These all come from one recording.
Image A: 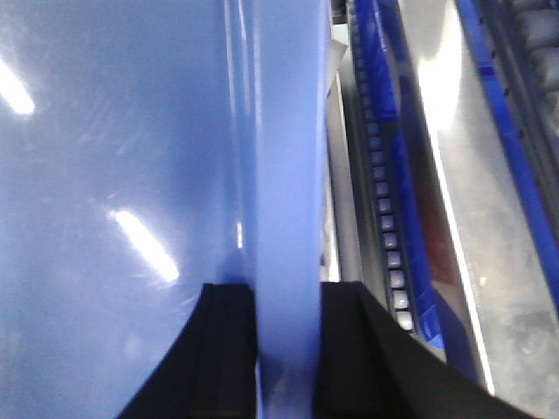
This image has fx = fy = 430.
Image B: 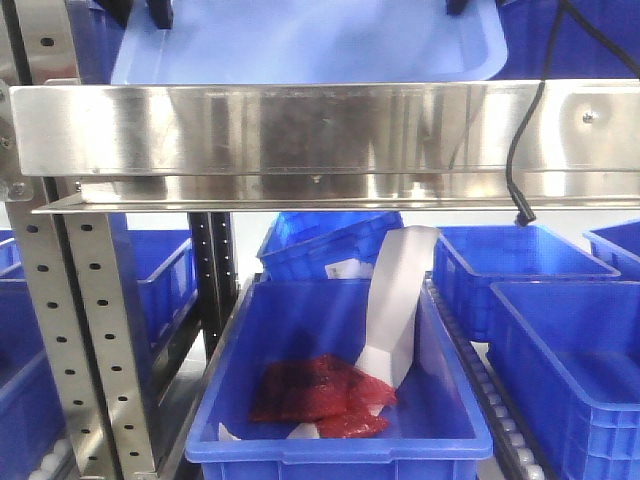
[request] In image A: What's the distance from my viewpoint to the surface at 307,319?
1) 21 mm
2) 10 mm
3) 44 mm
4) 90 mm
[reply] 4)
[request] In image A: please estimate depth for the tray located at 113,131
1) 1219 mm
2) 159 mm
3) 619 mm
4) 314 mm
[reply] 2)
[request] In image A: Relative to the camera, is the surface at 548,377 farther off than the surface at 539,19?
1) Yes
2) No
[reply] 2)
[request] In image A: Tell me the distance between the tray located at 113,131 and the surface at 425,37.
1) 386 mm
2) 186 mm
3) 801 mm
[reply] 2)
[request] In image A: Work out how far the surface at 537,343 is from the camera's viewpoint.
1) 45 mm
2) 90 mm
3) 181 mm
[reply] 3)
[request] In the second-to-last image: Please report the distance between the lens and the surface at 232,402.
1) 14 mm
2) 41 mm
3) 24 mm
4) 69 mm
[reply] 4)
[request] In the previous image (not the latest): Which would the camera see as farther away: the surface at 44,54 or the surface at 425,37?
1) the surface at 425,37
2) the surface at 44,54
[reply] 1)
